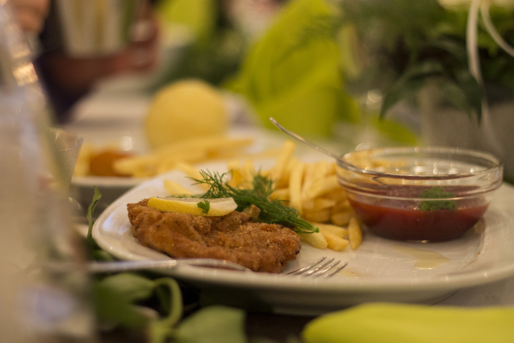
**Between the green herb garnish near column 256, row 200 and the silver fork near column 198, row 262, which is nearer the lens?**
The silver fork.

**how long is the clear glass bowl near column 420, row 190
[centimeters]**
Roughly 10.0 cm.

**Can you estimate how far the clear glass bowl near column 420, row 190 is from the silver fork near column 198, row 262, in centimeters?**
Roughly 15.9 cm.

